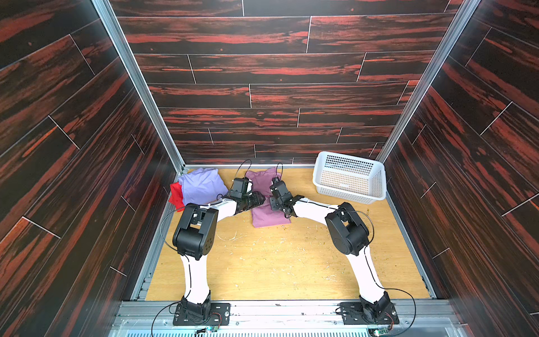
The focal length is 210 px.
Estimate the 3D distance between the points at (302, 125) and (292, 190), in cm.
34.1
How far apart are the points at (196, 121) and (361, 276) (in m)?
0.958
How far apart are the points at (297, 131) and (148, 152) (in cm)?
72.4
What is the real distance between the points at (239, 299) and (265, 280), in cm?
12.1
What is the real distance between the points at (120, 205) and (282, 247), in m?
0.665
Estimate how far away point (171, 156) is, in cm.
115.8
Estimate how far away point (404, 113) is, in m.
0.970
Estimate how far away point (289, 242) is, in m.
0.931
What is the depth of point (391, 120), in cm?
101.9
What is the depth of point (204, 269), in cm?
62.7
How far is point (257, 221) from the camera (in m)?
0.957
